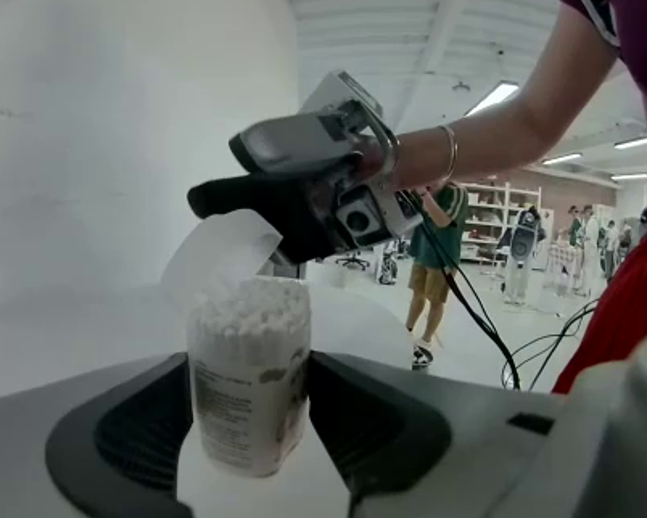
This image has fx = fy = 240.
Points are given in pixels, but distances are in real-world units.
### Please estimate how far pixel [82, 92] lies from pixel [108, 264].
Approximately 0.363 m

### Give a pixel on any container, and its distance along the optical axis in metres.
[251, 374], 0.075 m

